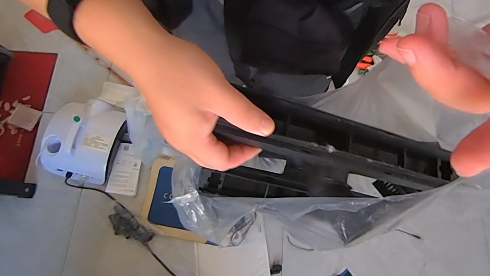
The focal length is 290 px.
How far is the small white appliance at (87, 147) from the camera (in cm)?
109.1
